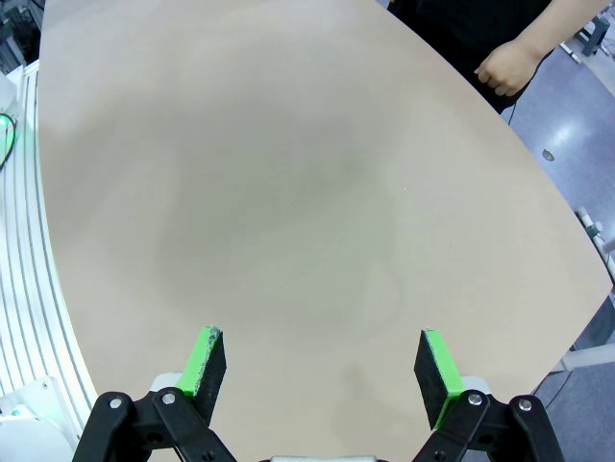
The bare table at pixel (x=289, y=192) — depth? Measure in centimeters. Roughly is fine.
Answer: That's 36cm.
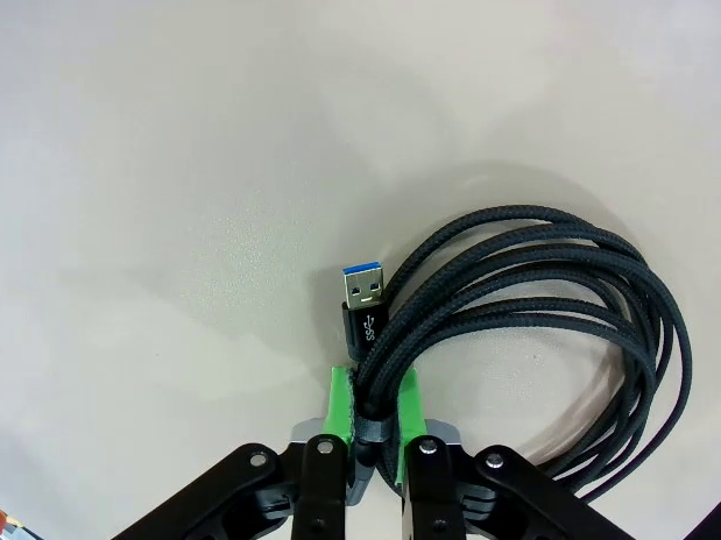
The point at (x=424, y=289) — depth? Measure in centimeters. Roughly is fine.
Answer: That's 13cm.
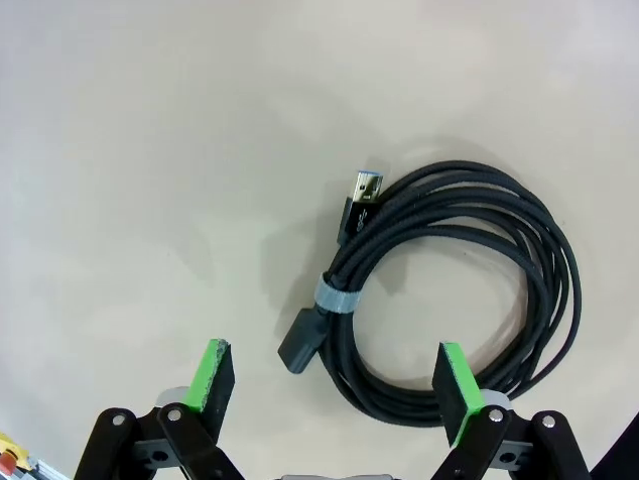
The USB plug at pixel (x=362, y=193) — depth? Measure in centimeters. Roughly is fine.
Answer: That's 15cm.
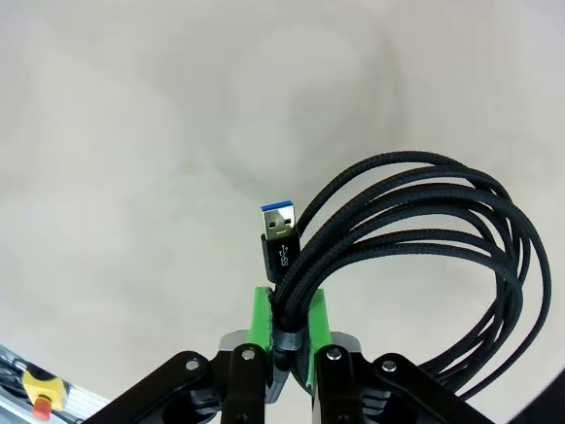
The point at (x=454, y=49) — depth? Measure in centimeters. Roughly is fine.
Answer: That's 19cm.
